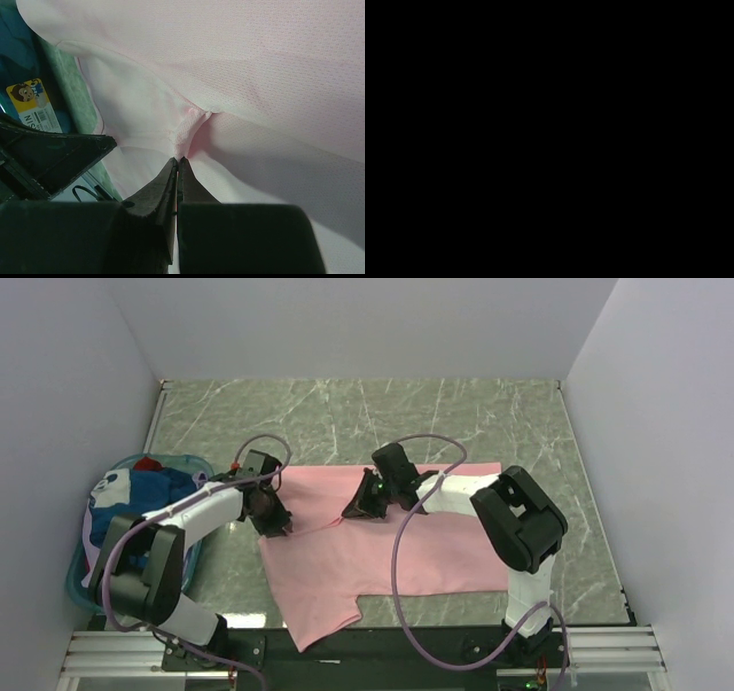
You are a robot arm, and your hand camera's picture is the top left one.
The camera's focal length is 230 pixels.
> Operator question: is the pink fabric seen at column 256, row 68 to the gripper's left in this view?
no
